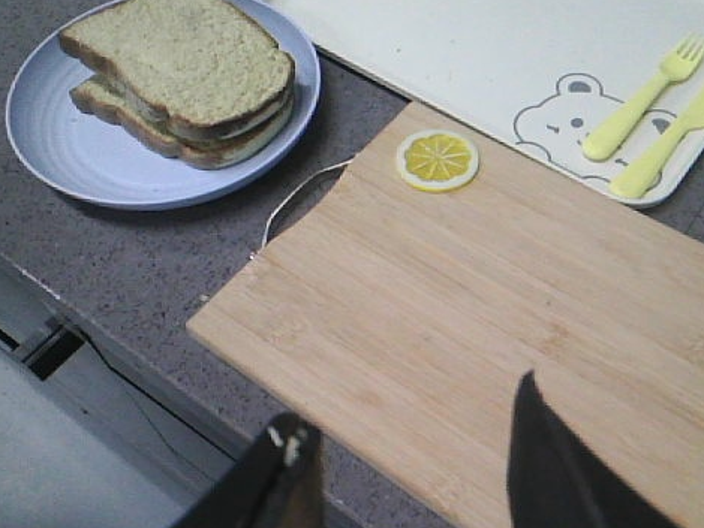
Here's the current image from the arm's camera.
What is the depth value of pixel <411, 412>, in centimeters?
About 41.0cm.
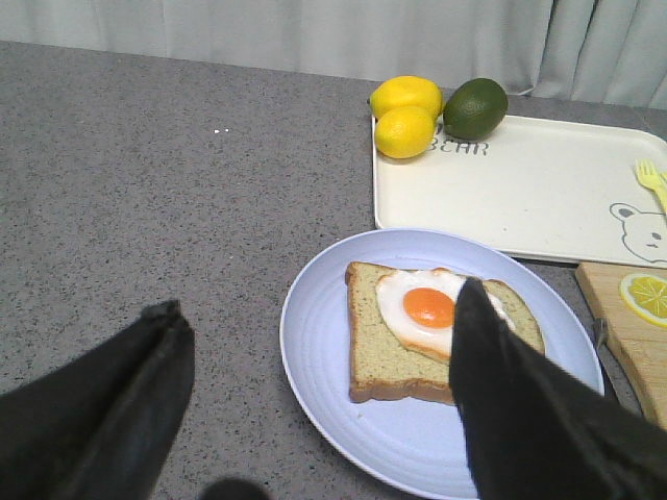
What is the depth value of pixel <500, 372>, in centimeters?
About 9.1cm.
